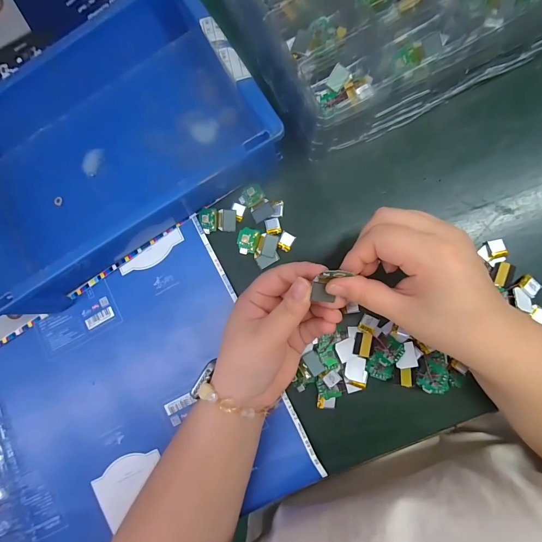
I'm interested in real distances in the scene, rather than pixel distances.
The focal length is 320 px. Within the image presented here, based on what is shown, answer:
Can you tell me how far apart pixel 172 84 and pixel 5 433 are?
409mm

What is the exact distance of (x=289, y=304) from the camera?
23.2 centimetres

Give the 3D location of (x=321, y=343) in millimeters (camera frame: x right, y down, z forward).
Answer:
(47, 68, 296)

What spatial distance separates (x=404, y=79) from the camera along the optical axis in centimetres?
26.6

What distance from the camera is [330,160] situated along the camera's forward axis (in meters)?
0.317

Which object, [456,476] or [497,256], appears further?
[497,256]

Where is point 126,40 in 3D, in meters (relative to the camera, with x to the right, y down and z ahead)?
(-0.149, -0.238, 0.327)

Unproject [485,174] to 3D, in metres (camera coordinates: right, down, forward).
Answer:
(0.200, -0.090, 0.297)

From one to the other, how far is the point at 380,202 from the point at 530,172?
135mm

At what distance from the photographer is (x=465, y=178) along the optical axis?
0.978 feet

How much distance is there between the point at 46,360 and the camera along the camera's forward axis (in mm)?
335

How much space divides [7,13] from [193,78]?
0.958 ft

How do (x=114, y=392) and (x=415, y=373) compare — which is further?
(x=114, y=392)

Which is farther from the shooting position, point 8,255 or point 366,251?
point 8,255

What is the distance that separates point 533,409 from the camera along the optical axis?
0.733ft

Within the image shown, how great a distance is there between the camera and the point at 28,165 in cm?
36.2

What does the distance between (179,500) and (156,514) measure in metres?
0.026

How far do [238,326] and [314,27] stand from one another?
275mm

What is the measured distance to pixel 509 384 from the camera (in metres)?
0.215

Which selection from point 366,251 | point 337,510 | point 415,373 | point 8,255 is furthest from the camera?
point 8,255

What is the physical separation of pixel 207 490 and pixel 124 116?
0.365 meters

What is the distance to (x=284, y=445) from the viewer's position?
294 millimetres

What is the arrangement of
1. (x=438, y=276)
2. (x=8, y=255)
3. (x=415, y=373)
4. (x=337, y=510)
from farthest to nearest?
(x=8, y=255)
(x=415, y=373)
(x=337, y=510)
(x=438, y=276)
